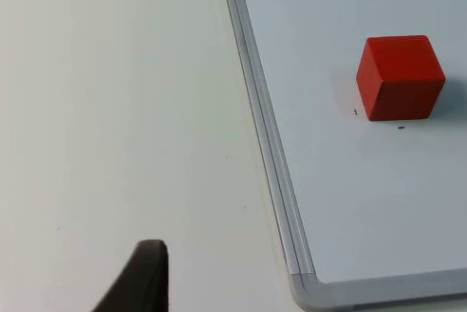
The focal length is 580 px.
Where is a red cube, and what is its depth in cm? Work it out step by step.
Pixel: (401, 76)
Endpoints: (356, 80), (444, 76)
Apparent size = sqrt((444 - 356)**2 + (80 - 76)**2) = 88 px
Physical size ~ 7.4 cm
Depth = focal length * physical size / apparent size = 580 * 7.4 / 88 = 48.8 cm
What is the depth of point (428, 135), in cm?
47.5
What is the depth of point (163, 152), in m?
0.47
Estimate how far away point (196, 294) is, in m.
0.40
